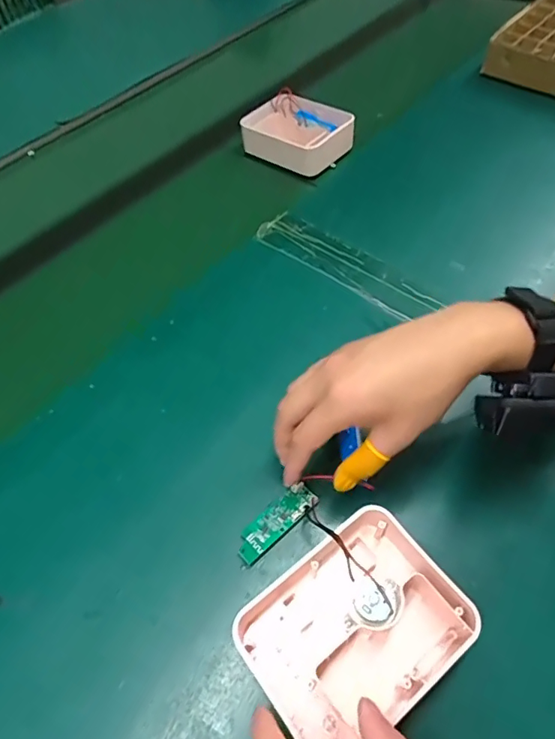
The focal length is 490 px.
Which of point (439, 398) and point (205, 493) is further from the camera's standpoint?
point (205, 493)

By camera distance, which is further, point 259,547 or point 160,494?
point 160,494

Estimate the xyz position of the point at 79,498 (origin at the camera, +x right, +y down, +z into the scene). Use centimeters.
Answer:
(-19.3, 12.6, 48.3)

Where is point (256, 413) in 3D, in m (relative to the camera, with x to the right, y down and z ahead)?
(-0.021, 0.044, 0.501)

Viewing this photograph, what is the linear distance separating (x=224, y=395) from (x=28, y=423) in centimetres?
19.1

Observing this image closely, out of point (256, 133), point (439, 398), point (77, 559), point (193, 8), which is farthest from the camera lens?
point (193, 8)

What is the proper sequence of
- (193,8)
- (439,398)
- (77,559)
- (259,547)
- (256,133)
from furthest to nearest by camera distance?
(193,8), (256,133), (77,559), (259,547), (439,398)

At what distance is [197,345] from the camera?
496 mm

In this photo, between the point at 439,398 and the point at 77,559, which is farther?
the point at 77,559

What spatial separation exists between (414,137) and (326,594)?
63.1 cm

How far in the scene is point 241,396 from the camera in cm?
50.0

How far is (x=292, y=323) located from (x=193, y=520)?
0.729ft

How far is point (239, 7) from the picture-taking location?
1.08 meters

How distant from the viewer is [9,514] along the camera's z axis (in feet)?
1.49

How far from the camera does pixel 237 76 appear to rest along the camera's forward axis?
1253 mm

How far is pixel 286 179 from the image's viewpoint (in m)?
0.63

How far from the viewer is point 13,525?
1.488 ft

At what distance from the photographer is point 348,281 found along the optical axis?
0.51 meters

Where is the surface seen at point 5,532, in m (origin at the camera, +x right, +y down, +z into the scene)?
(-0.247, 0.148, 0.448)

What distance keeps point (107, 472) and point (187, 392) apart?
0.11 meters

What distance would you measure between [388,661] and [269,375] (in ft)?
0.86

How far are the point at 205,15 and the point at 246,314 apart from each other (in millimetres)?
1000

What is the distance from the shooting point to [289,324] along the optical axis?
1.582 feet
